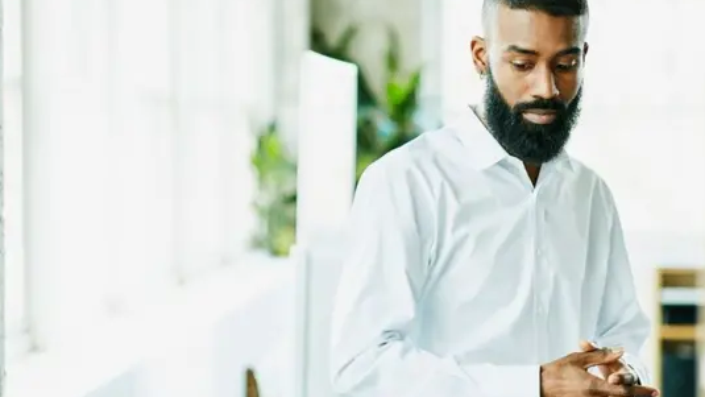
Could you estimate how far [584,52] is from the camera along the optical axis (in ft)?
7.45

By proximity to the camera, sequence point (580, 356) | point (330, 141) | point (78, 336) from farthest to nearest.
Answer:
point (78, 336), point (330, 141), point (580, 356)

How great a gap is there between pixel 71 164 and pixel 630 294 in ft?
6.46

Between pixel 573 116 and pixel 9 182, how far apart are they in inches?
69.9

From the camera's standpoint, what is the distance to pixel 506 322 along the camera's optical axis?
2.31 meters

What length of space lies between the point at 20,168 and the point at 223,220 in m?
2.49

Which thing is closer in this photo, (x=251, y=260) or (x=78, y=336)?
(x=78, y=336)

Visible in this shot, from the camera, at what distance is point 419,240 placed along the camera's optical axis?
2.23m

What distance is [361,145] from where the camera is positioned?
617 cm

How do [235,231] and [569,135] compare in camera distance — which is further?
[235,231]

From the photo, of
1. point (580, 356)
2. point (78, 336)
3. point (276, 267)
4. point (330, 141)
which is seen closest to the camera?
point (580, 356)

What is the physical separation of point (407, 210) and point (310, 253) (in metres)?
0.88

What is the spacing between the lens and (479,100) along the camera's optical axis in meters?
2.28

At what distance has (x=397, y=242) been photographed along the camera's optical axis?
2183 millimetres

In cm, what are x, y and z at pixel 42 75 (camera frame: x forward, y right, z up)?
(359, -80, 32)

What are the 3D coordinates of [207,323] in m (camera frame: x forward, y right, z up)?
(4.49, -0.47, -0.41)

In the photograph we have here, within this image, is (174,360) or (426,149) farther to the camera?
(174,360)

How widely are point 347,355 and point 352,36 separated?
501 cm

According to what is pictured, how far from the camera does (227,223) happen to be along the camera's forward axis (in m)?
6.16

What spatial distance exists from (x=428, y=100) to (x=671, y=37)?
3.75 ft

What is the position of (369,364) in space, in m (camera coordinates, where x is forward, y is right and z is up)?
(2.11, 0.03, -0.25)

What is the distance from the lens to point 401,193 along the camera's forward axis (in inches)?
87.3

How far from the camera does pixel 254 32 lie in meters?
6.76
